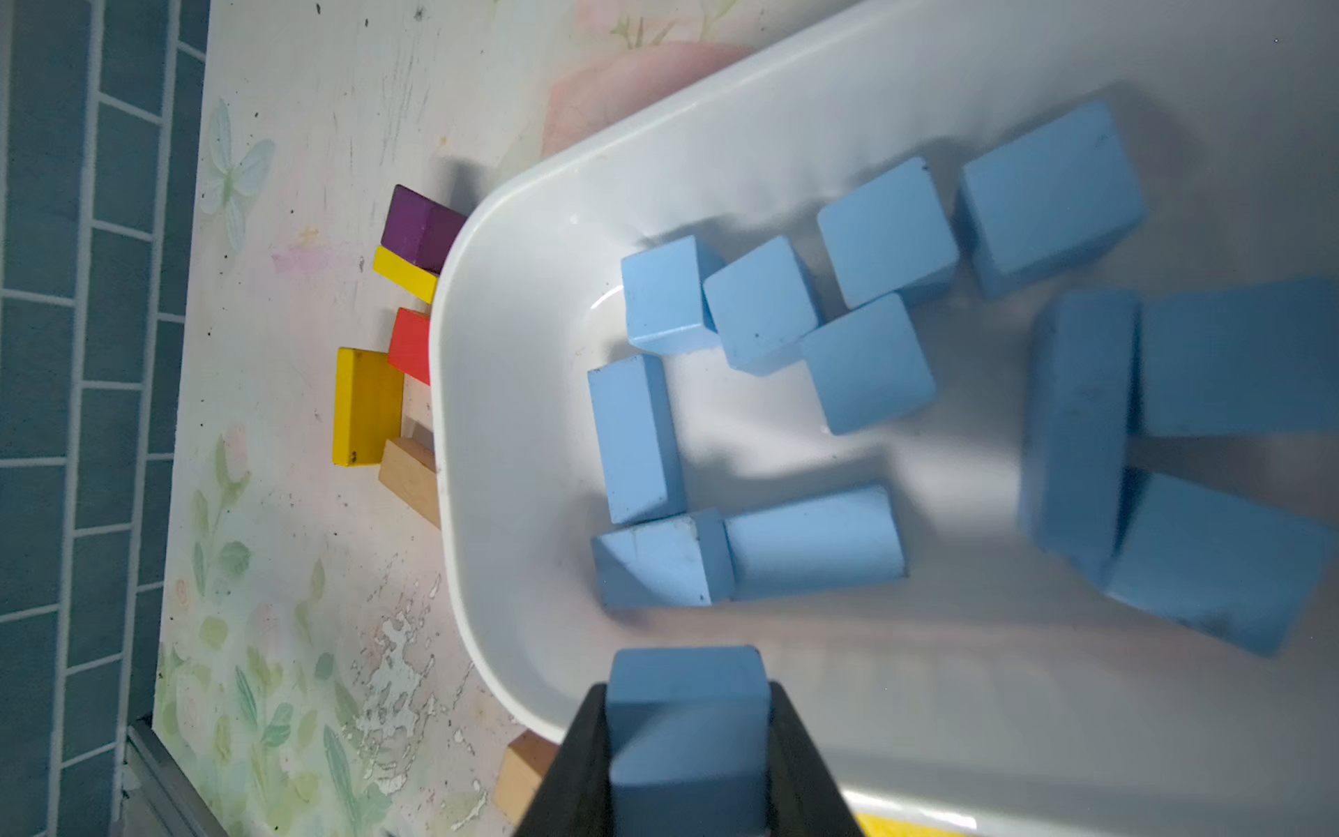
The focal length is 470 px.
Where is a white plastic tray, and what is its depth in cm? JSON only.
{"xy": [1001, 704], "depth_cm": 12.0}
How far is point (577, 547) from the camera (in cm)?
21.3
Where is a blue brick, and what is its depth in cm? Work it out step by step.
Pixel: (760, 291)
Edges: (715, 325), (812, 292)
Span in pixels = √((812 - 715)² + (325 - 292)²) = 102 px
Actual span ≈ 3.1 cm
Distance from the camera = focal length · actual span / span in pixels = 470 · 3.1 / 102 = 14.3 cm
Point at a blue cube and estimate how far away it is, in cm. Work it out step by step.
Pixel: (872, 376)
Edges: (847, 314), (887, 419)
Span in pixels = √((887 - 847)² + (419 - 314)²) = 112 px
Actual span ≈ 3.0 cm
Distance from the camera = focal length · actual span / span in pixels = 470 · 3.0 / 112 = 12.6 cm
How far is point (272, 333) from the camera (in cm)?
34.1
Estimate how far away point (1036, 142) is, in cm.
11.7
